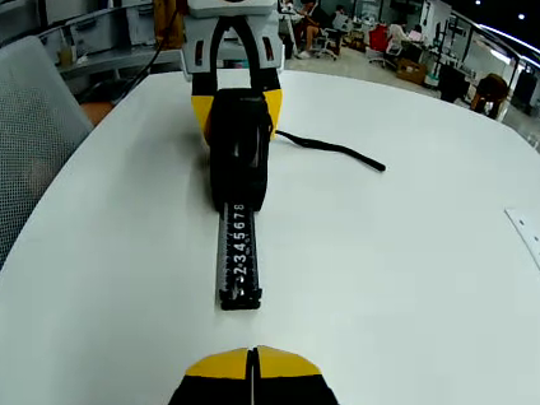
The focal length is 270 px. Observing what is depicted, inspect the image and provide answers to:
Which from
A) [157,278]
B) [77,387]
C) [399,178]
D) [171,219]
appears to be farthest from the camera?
[399,178]

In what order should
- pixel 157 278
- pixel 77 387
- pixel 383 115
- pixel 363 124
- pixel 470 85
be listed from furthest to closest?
pixel 470 85, pixel 383 115, pixel 363 124, pixel 157 278, pixel 77 387

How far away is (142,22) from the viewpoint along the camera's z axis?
3.195 ft

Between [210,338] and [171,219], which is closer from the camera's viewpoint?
[210,338]

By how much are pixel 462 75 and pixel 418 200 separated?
195.26 inches

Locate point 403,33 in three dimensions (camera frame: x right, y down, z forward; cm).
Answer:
(238.5, -303.4, 368.0)

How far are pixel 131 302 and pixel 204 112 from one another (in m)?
0.168

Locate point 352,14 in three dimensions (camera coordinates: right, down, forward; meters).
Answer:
(1.656, -3.741, 4.213)

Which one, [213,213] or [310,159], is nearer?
[213,213]

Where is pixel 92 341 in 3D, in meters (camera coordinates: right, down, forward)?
(-0.110, 0.085, 0.124)

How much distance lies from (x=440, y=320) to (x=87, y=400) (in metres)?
0.243

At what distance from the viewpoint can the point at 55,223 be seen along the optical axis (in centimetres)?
18.8

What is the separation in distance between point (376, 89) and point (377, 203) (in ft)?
1.381

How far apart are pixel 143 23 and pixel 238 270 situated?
4.437 feet

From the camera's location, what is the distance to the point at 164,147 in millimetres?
286

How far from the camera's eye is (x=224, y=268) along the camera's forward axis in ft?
0.552

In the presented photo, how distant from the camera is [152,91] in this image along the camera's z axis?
0.428 m

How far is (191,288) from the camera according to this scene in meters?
0.164

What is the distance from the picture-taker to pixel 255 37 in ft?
0.718

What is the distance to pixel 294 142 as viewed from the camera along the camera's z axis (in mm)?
306

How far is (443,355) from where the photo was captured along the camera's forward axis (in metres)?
0.137

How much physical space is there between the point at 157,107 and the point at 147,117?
37mm
